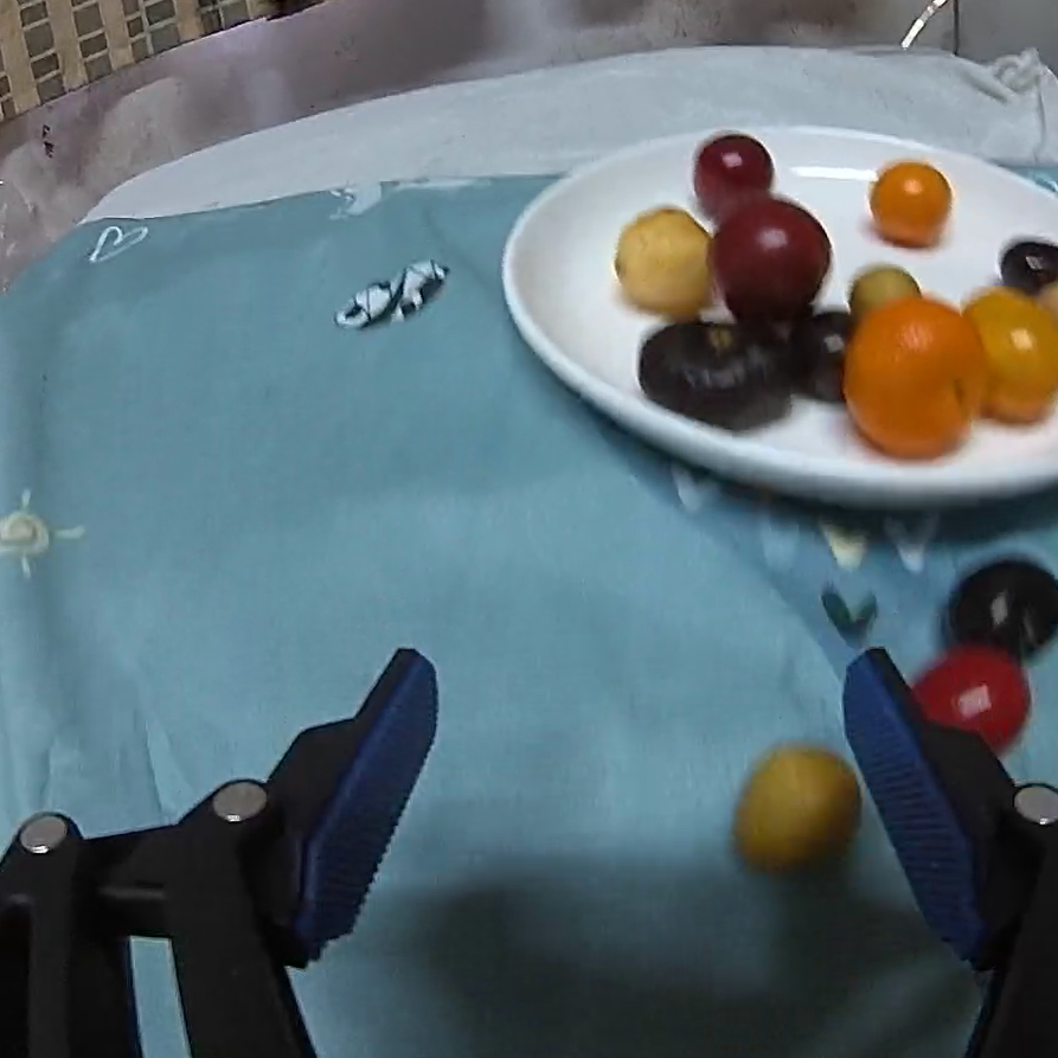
To fit around the large dark brown fruit @ column 771, row 254, the fingers should spread 3.7 cm.
